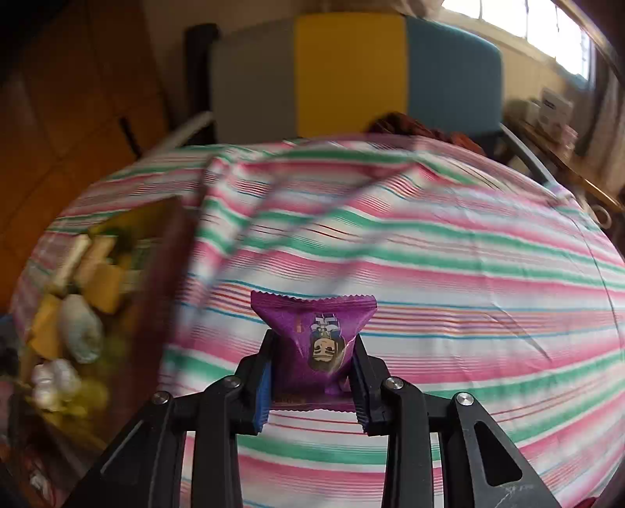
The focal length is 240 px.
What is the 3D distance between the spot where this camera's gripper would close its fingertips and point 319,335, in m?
0.042

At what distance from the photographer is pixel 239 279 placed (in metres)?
0.212

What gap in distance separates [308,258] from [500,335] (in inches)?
8.09

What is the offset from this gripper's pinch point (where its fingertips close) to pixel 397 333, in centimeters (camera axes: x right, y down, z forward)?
(6.9, 1.4, 5.3)

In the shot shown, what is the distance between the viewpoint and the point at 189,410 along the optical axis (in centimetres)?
6.6

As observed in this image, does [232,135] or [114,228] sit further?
[232,135]

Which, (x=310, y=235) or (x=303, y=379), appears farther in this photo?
(x=310, y=235)

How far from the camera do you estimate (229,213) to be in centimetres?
28.0

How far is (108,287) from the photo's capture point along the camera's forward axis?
196mm

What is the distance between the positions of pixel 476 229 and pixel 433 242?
7.5cm

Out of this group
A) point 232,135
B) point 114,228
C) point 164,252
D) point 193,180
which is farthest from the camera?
point 232,135

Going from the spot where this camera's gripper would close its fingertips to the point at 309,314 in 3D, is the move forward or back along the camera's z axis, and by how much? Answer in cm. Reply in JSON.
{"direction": "back", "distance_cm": 3.4}

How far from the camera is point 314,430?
5.63 inches

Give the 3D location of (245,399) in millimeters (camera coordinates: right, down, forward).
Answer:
(-23, 44, 73)

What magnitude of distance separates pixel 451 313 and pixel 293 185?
0.800 ft

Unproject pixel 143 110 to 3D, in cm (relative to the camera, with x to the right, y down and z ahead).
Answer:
(-85.9, -83.4, 79.0)

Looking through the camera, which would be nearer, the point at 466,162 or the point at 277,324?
the point at 277,324

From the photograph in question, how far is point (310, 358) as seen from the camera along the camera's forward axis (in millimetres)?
87

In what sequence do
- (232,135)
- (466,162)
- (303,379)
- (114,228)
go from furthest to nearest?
(232,135)
(466,162)
(114,228)
(303,379)

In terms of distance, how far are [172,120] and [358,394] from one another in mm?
1569

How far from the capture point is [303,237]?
0.235 meters

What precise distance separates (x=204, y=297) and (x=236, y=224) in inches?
4.27

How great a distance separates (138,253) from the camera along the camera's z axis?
0.712 feet

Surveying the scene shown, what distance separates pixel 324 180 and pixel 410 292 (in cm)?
18.8

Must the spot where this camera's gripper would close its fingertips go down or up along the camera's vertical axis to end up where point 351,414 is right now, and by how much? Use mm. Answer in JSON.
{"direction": "down", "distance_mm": 65}

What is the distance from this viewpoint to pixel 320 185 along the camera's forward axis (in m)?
0.300

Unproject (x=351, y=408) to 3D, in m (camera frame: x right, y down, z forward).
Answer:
(0.018, 0.060, 0.092)
